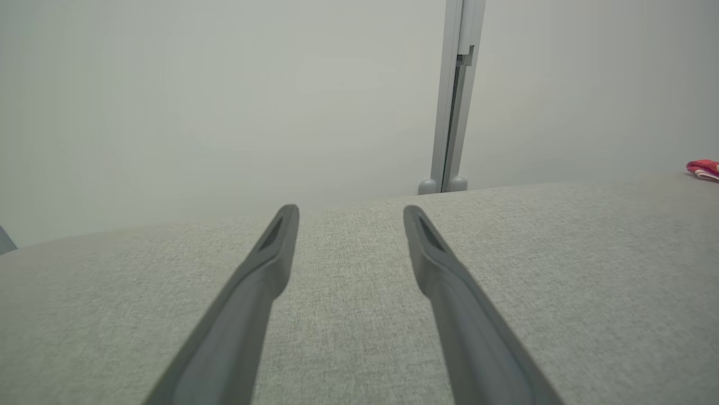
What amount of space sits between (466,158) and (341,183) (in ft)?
0.919

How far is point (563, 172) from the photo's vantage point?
2.140 ft

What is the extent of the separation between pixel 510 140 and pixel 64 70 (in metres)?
0.849

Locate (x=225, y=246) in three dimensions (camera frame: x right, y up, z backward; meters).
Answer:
(-0.116, -0.045, -0.239)

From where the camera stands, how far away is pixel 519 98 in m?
0.552

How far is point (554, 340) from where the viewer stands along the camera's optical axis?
0.140m

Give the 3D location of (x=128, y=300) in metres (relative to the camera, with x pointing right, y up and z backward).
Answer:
(-0.163, -0.074, -0.188)

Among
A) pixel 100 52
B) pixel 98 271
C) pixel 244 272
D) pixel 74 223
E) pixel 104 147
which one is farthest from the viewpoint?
pixel 74 223

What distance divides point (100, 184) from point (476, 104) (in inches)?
30.63

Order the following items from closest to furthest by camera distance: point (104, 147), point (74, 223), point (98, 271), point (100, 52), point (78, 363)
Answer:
point (78, 363) < point (98, 271) < point (100, 52) < point (104, 147) < point (74, 223)

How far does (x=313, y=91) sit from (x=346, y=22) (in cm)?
12.7

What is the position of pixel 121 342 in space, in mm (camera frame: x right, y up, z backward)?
(-142, -88, -158)

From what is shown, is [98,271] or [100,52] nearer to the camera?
[98,271]

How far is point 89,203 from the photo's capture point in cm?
56.1

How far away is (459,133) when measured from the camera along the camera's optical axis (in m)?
0.578

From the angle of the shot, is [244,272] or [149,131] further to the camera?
[149,131]

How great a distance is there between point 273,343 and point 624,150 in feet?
2.834

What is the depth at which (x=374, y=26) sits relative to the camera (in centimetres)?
46.3

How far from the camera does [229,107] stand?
50.0cm

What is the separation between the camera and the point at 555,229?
227 mm

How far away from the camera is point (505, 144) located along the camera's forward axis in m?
0.600

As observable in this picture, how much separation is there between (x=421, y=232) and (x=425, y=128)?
509 mm

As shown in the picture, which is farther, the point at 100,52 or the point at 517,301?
the point at 100,52
